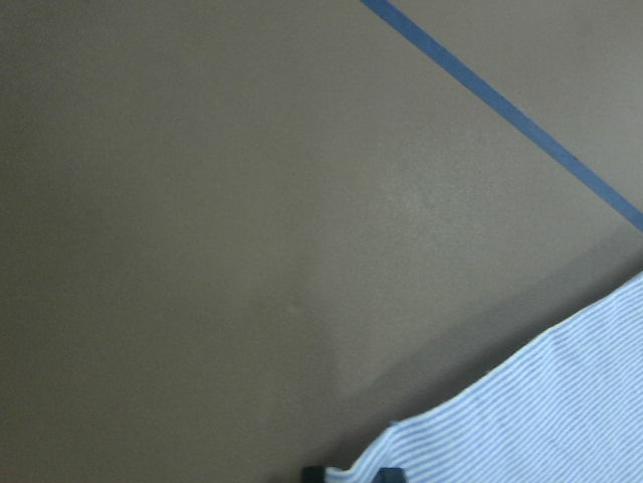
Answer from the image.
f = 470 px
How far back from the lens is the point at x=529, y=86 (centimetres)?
23.3 cm
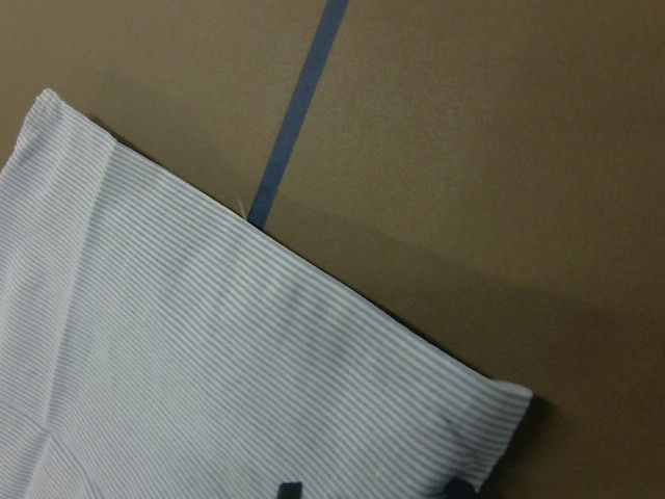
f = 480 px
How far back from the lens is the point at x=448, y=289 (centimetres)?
16.7 cm
